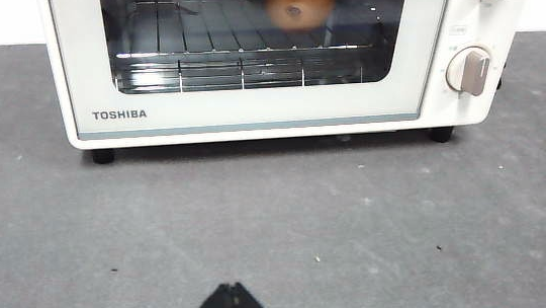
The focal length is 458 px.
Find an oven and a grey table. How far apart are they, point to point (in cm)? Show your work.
Oven: at (263, 125), depth ≈ 38.9 cm
Grey table: at (52, 255), depth ≈ 31.0 cm
Offset across the image ≈ 18.0 cm
Depth offset = 38.9 - 31.0 = 7.9 cm
Straight-line distance = √(offset across the image² + depth offset²) = √(18.0² + 7.9²) = 19.7 cm
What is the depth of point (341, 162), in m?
0.410
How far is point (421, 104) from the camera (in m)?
0.396
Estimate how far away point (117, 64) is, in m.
0.344
